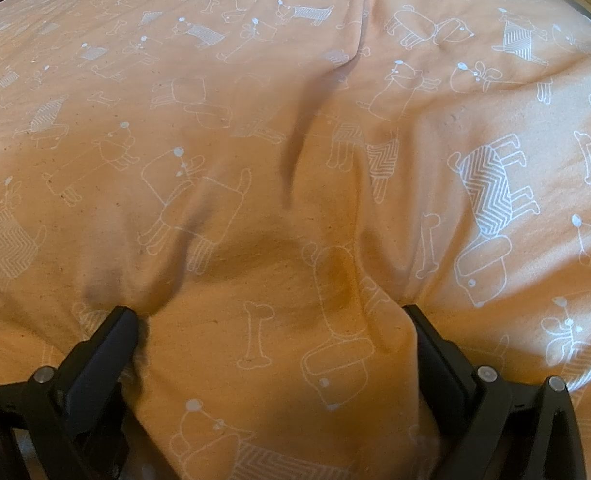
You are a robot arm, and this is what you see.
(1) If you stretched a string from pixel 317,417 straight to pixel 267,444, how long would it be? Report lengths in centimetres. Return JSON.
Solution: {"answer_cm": 1.8}
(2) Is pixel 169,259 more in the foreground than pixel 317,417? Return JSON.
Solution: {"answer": false}
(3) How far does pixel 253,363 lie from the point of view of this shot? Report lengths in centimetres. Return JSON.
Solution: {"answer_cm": 9.5}
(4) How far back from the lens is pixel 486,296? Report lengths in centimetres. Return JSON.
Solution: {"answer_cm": 10.5}
